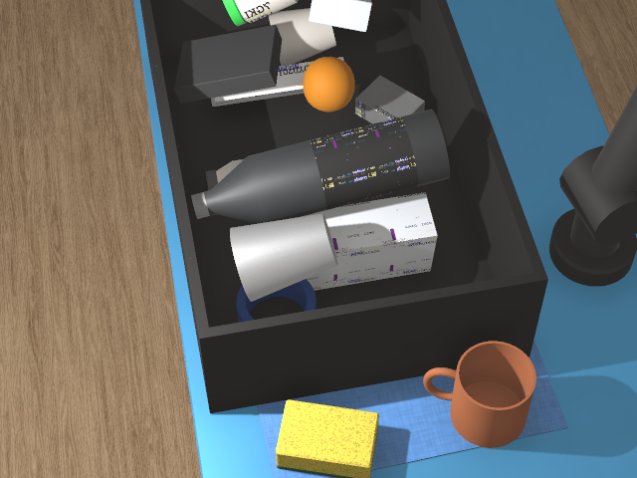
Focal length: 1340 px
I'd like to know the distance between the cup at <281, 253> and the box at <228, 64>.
about 33 cm
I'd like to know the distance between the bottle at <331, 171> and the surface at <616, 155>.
about 34 cm
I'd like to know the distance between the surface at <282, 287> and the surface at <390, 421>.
about 21 cm
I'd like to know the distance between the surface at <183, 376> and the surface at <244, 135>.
about 64 cm
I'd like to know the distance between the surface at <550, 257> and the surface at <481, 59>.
about 37 cm
